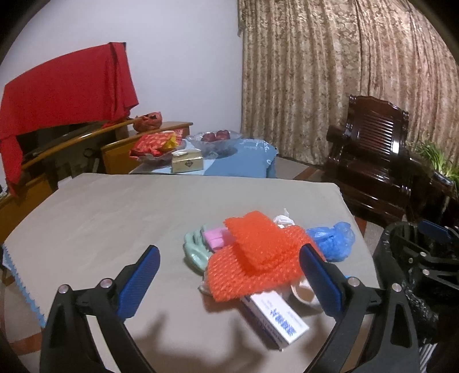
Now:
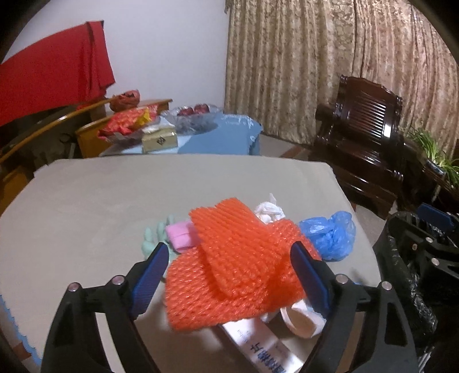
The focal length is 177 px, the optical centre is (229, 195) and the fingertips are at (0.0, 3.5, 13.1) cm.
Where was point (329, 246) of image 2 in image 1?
[330, 248]
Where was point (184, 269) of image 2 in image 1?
[222, 259]
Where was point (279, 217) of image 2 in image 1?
[290, 225]
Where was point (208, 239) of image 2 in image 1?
[241, 236]
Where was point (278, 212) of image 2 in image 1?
[290, 223]
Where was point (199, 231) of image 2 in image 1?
[233, 232]
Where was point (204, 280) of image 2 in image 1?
[238, 264]
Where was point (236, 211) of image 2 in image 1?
[259, 219]
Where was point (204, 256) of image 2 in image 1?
[239, 247]
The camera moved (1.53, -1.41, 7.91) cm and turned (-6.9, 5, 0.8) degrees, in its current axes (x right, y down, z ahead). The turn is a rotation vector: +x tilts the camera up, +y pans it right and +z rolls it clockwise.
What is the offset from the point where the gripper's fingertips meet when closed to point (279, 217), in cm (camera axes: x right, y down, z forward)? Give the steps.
In image 1: (290, 225)
Lens distortion: too large to triangulate
Estimated depth ≈ 25.8 cm
Right of the camera ≈ 7.5 cm
Down from the camera ≈ 3.4 cm
Offset = (right, down, depth) - fingertips = (7.5, 3.4, 25.8) - (0.0, 3.5, 13.1) = (7.5, -0.1, 12.7) cm
Would closing now pinch that exact spot? no
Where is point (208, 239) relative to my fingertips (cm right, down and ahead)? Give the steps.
In image 1: (241, 236)
Lens distortion: small
Without the rotation = (241, 236) rotated by (6.9, -5, -0.8) degrees = (226, 214)
Parallax in y = 214 - 239 = -25 px
Pixels from centre = 214 - 195 = 19 px
Depth = (focal length · move down - pixels from centre · move ahead) / parallax = (177 · (-1.41) - 19 · 7.91) / (-25) = (-249.57 - 150.29) / (-25) = -399.86 / (-25) = 16.0 cm
Right of the camera = (x - centre x) · depth / focal length = (208 - 229) · 16.0 / 177 = -1.9 cm
Down from the camera = (y - centre y) · depth / focal length = (239 - 195) · 16.0 / 177 = 4.0 cm
Offset = (right, down, depth) - fingertips = (-1.9, 4.0, 16.0) - (0.0, 3.5, 13.1) = (-1.9, 0.5, 2.9) cm
Would closing now pinch that exact spot? no
